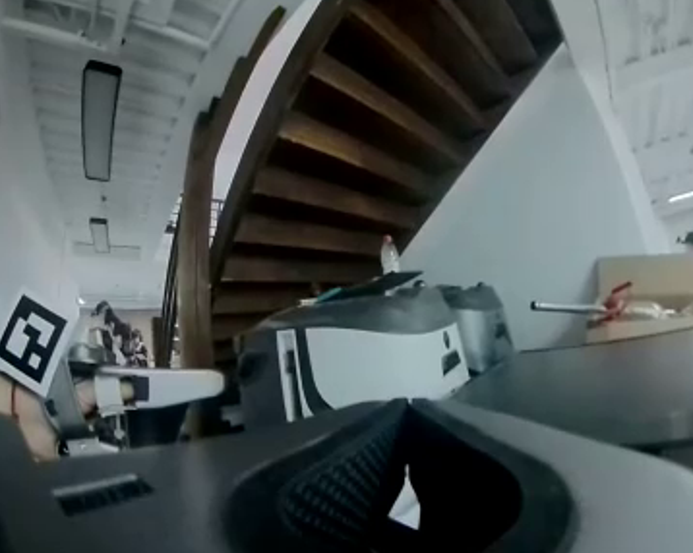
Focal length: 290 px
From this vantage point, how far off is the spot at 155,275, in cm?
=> I'd estimate 484.2 centimeters.
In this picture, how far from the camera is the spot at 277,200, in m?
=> It's roughly 1.430 meters from the lens.
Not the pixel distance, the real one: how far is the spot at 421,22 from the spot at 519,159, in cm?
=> That's roughly 100.7 centimeters.
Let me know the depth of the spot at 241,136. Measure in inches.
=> Roughly 59.8 inches.
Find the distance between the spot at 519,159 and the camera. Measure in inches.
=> 58.5 inches, roughly.
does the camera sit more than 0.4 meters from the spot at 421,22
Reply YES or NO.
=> YES
